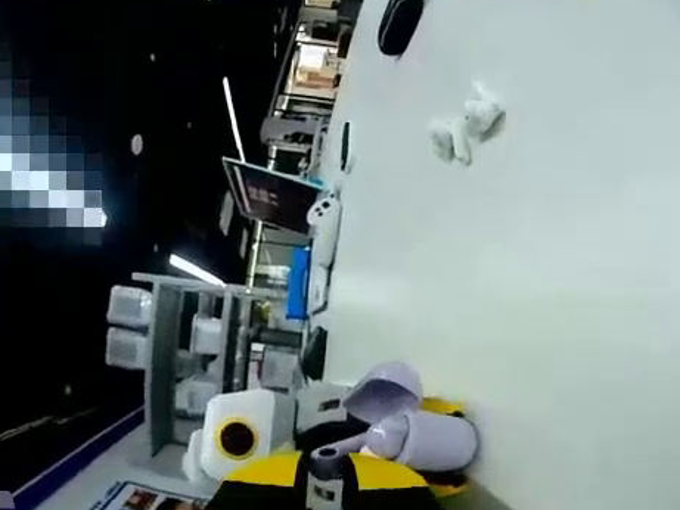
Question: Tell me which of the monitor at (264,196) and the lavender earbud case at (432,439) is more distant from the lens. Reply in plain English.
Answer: Farther: the monitor

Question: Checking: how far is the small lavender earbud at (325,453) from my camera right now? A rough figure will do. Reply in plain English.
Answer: That's 104mm.

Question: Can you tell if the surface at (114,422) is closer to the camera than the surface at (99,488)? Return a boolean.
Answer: False

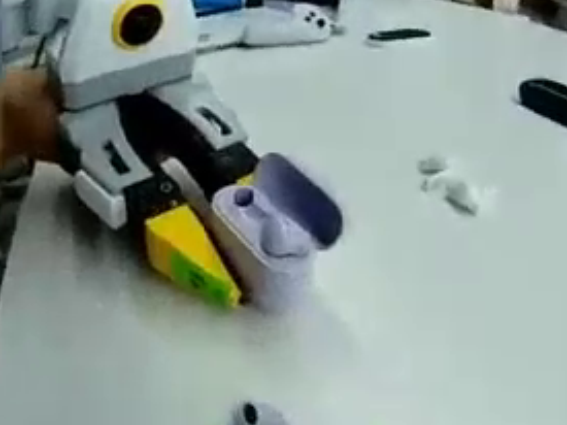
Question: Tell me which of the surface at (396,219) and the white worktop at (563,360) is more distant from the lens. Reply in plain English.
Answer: Farther: the surface at (396,219)

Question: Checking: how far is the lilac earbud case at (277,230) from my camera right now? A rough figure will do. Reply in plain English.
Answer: That's 163mm.

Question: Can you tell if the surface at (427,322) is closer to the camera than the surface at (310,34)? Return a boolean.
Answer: True

